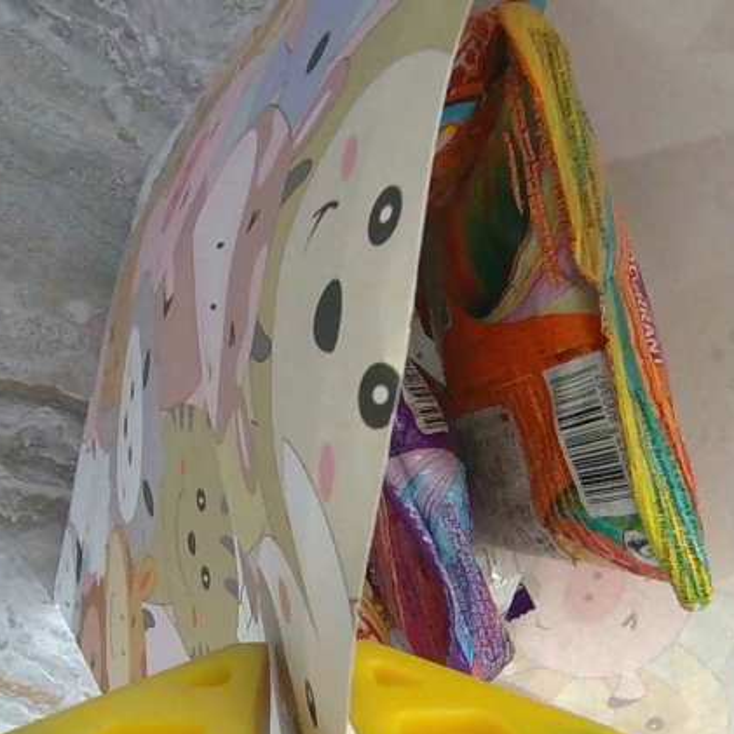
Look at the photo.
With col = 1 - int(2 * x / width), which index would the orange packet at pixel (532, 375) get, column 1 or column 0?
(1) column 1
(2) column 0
2

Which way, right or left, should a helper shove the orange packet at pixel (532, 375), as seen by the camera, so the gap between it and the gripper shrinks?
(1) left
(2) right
1

